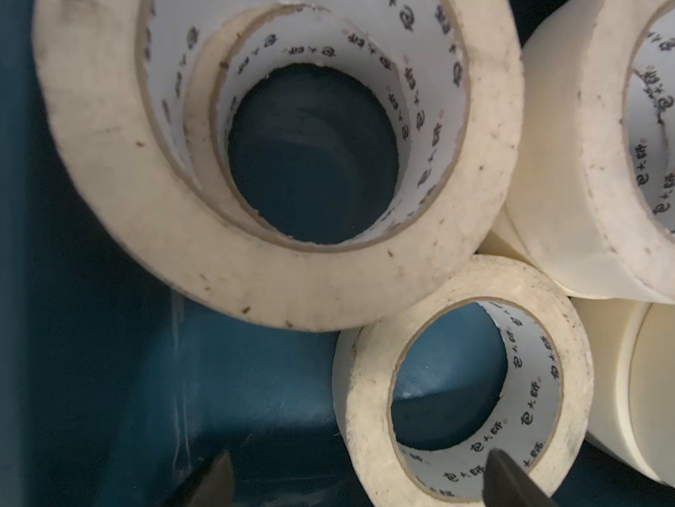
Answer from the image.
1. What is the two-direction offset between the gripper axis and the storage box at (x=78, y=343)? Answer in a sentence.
Aligning the claw with the storage box at (x=78, y=343) in the gripper's own frame takes 2.8 inches left and 1.3 inches up.
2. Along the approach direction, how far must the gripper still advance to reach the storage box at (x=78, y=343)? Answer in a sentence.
The approach depth from the fingertips to the storage box at (x=78, y=343) is about 0.4 inches.
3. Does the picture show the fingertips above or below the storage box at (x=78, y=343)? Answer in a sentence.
In the picture, the fingertips are below the storage box at (x=78, y=343).
